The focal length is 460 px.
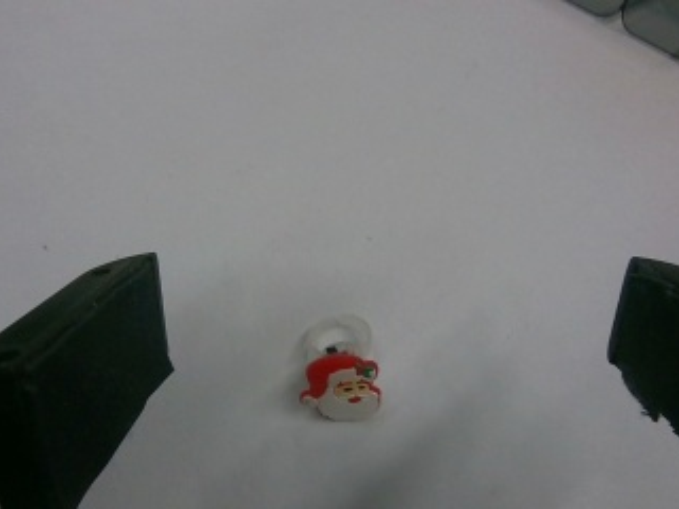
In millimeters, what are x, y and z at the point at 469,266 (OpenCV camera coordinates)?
(51, 5, 179)

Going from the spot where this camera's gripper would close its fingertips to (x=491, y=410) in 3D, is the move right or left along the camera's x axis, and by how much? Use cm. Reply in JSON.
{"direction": "right", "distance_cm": 3.8}

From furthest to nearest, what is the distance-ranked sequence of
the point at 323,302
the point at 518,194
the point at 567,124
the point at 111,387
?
the point at 567,124
the point at 518,194
the point at 323,302
the point at 111,387

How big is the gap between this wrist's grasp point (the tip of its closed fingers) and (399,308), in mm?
53

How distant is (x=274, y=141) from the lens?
0.209 metres

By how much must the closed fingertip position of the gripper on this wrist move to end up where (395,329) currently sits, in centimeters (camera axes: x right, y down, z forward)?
(0.9, 1.8, 4.5)

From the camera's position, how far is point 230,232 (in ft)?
0.577

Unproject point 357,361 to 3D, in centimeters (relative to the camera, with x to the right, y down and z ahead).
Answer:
(0.5, 3.0, 13.0)

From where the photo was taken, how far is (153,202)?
180mm

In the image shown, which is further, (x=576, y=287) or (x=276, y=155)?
(x=276, y=155)

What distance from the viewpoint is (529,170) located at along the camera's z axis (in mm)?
216

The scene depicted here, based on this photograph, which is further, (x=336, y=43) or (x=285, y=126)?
(x=336, y=43)

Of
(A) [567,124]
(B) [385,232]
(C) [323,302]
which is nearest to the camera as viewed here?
(C) [323,302]

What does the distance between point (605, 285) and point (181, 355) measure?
16.1 cm

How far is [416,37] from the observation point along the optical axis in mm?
278

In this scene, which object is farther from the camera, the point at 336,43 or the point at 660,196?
the point at 336,43

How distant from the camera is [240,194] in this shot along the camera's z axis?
188mm

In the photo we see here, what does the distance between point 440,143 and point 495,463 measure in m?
0.144

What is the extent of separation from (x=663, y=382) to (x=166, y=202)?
166mm

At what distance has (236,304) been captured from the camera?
0.158 meters

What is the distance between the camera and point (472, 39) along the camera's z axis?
28.4 centimetres

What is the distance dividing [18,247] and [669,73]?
14.26 inches

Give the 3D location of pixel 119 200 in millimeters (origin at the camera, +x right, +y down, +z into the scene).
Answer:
(-85, -21, 179)

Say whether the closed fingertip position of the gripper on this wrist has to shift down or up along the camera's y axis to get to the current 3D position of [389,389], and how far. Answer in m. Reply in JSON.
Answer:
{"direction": "down", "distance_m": 0.035}

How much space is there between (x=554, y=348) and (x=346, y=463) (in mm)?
84

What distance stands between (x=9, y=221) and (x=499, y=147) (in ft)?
0.690

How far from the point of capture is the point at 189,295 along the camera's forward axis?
158mm
